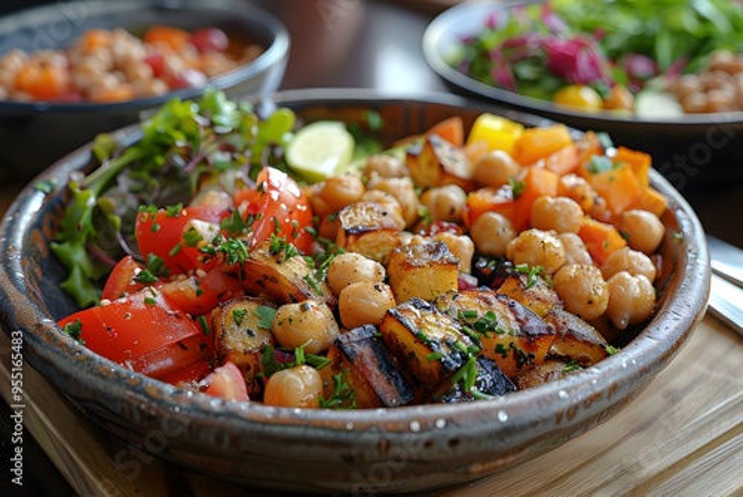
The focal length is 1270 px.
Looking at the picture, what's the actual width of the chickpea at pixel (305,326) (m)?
0.014
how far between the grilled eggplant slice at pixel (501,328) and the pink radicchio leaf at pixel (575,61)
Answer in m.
0.216
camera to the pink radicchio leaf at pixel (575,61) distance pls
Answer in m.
0.459
